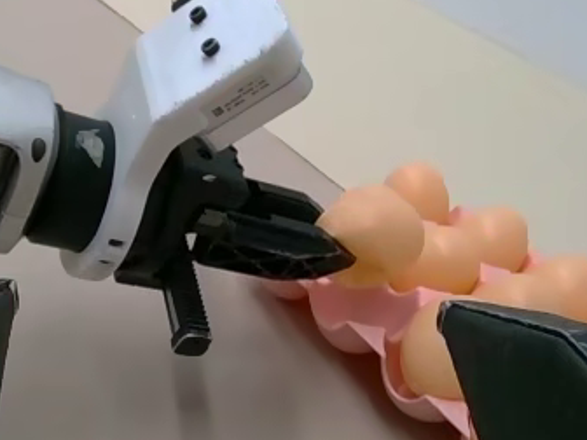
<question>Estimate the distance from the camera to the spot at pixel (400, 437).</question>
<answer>30.0 cm</answer>
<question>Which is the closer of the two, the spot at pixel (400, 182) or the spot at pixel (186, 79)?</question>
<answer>the spot at pixel (186, 79)</answer>
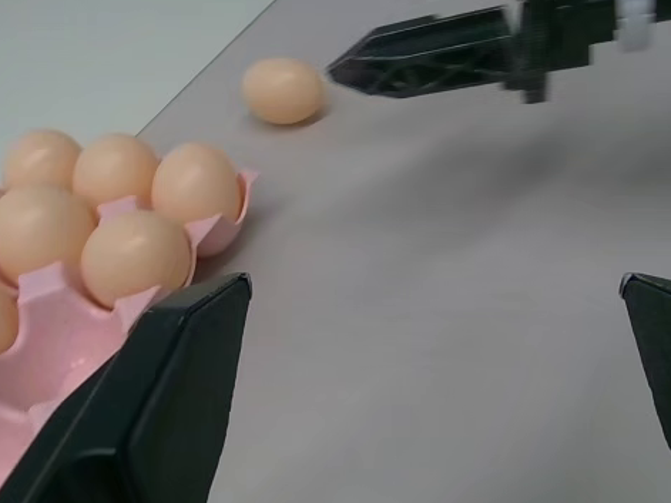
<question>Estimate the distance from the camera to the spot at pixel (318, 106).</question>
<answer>34.4 cm</answer>
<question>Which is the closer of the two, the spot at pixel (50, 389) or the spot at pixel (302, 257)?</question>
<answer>the spot at pixel (50, 389)</answer>
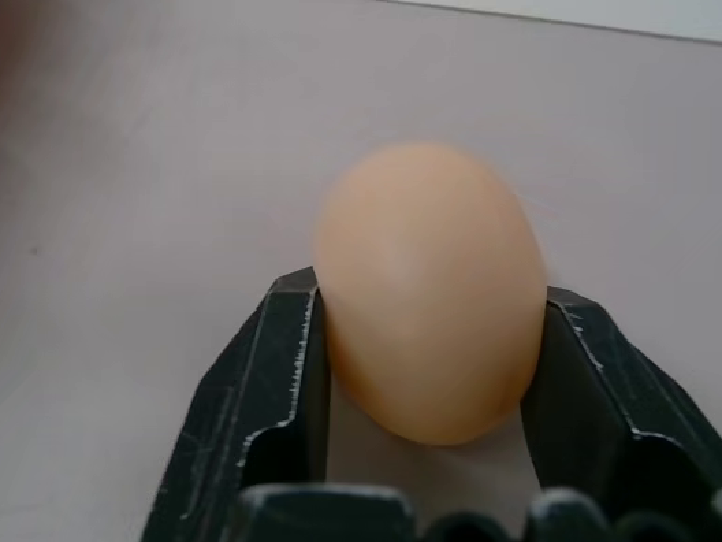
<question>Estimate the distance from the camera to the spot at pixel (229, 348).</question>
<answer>7.6 cm</answer>
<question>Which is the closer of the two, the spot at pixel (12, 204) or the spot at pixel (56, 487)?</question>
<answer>the spot at pixel (56, 487)</answer>
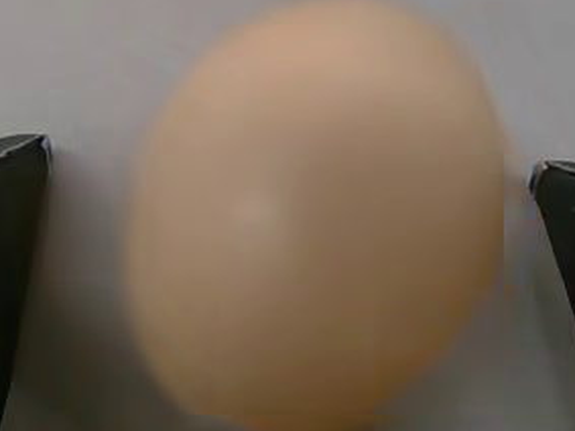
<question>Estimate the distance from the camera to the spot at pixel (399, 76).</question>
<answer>8.0 cm</answer>
